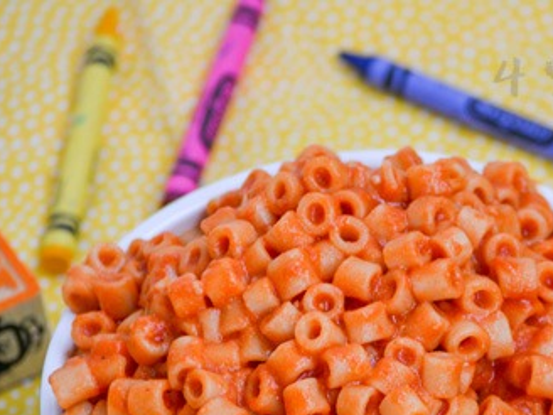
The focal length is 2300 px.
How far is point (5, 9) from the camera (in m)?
0.70
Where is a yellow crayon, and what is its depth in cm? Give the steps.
Pixel: (80, 147)
Opposite edges: (53, 272), (113, 9)
Size in the image = sqrt((113 - 53)**2 + (272 - 9)**2) = 270 px
Actual size ~ 7.8 cm
Distance from the camera = focal length * actual size / size in the image = 2300 * 7.8 / 270 = 66.4 cm
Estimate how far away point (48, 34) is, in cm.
69.3
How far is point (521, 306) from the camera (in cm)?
51.7
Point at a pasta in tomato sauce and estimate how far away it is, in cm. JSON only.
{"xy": [358, 383], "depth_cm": 49.7}
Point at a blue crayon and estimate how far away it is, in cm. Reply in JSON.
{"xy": [489, 120], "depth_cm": 66.3}
